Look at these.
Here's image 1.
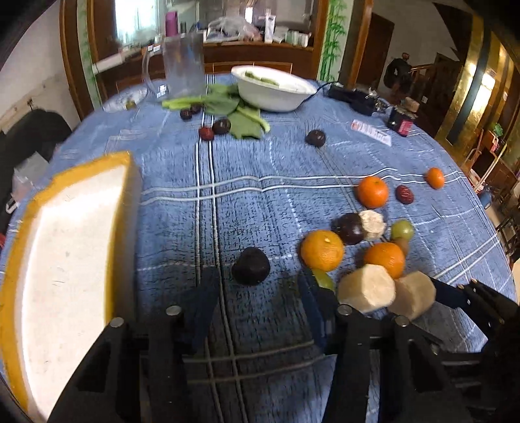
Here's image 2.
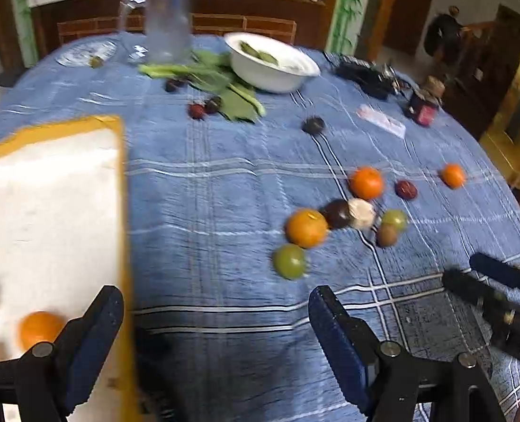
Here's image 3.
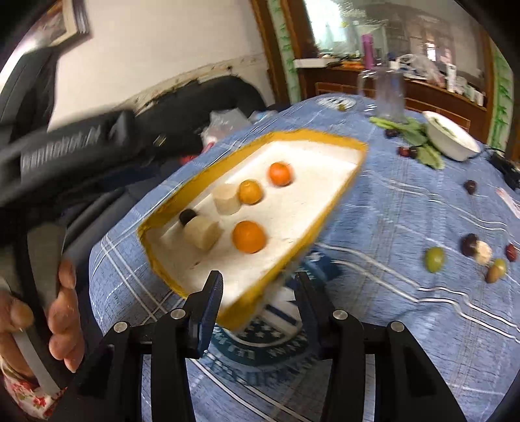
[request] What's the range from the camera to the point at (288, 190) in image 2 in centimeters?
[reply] 28
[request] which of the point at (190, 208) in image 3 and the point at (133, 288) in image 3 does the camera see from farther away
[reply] point at (190, 208) in image 3
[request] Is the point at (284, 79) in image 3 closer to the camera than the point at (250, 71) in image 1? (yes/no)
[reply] No.
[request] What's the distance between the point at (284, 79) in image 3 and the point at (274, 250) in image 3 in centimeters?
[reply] 158
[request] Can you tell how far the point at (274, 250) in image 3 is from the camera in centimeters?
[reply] 21
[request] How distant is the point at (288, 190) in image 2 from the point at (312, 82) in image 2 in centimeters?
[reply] 29
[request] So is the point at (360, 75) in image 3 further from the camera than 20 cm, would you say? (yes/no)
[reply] Yes.
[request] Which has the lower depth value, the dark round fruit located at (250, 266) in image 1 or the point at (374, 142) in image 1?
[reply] dark round fruit located at (250, 266) in image 1
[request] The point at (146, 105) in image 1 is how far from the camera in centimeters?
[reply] 33
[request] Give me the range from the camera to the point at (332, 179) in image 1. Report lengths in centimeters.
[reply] 21
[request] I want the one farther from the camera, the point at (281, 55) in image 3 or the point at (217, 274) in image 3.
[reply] point at (281, 55) in image 3
